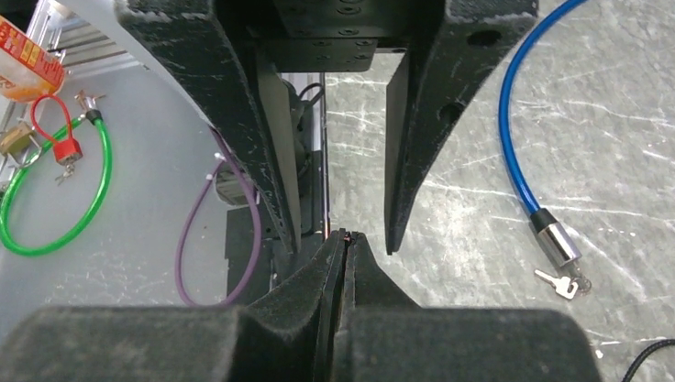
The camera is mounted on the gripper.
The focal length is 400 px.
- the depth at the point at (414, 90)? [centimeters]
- roughly 11.4 centimeters
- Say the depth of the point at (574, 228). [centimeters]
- roughly 40.6 centimeters
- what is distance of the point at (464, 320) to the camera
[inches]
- roughly 1.3 inches
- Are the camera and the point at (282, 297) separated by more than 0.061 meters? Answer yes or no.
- yes
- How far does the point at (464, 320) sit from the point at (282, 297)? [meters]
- roughly 0.059 meters
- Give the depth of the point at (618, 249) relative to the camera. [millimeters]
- roughly 386 millimeters
